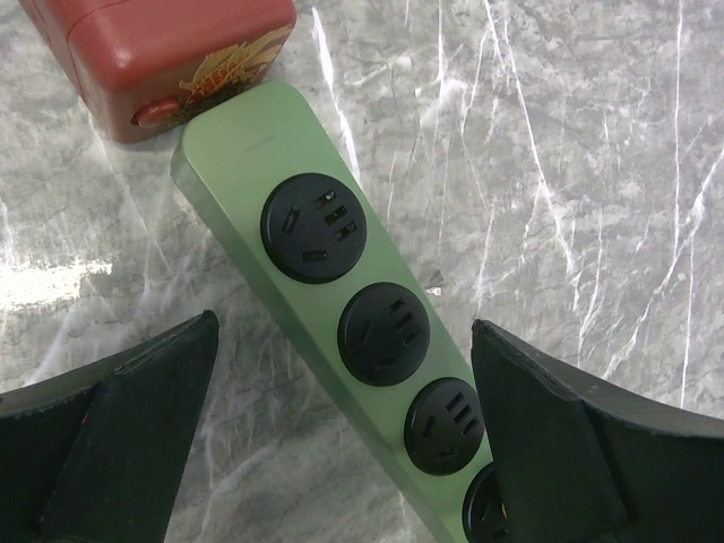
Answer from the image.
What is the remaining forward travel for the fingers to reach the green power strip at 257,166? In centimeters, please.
Approximately 3.3 cm.

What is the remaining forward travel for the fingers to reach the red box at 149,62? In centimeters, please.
Approximately 2.1 cm.

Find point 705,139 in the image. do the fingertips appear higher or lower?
The fingertips are lower in the image.

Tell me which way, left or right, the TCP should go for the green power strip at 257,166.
It's left for the green power strip at 257,166.

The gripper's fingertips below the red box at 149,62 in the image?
Yes.

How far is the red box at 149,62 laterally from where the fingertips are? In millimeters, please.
From here, 44 mm left.

